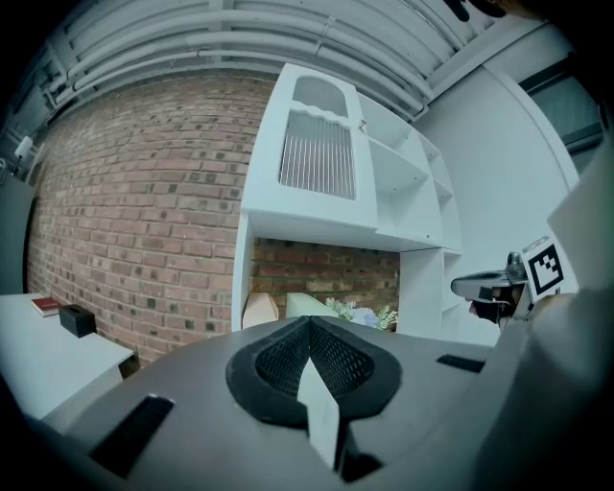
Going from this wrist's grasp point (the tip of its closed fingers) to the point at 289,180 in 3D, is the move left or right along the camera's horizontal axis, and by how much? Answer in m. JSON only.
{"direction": "left", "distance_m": 0.049}

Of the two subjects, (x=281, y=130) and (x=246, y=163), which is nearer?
(x=281, y=130)

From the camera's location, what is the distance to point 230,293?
484mm

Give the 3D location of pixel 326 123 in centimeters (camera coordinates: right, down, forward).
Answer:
(4.8, -34.1, 33.4)

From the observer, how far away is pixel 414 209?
58.8 cm

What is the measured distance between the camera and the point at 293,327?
9.0 cm

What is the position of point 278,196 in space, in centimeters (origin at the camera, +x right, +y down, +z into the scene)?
(-5.7, -9.1, 25.7)

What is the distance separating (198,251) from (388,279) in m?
0.906

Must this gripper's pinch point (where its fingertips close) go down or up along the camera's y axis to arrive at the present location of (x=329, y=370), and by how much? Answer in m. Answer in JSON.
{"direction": "down", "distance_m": 0.030}

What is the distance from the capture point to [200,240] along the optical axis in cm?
47.0

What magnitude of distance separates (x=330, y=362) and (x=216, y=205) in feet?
2.011

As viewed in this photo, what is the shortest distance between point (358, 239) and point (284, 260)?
0.292 metres

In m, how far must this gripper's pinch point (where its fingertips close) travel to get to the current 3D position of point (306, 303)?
0.258

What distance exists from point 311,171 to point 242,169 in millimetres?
419

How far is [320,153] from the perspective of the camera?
31.2 cm

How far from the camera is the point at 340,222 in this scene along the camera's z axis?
29.4 centimetres

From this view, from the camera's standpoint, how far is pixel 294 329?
87mm

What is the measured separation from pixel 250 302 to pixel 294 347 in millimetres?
281

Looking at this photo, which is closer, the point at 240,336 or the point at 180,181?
the point at 240,336

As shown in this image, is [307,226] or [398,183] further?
[398,183]

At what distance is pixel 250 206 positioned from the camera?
0.786 ft

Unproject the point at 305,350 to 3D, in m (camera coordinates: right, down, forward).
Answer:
(-0.003, 0.081, 0.096)

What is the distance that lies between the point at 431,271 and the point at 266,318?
648mm

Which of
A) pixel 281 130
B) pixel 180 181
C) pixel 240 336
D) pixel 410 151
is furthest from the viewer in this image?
pixel 410 151

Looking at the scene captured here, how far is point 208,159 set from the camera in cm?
50.4

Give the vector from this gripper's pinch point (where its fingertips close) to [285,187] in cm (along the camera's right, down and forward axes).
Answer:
(-5.4, -16.3, 15.3)

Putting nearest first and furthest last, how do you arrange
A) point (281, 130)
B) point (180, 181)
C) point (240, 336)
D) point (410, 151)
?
point (240, 336) → point (281, 130) → point (180, 181) → point (410, 151)
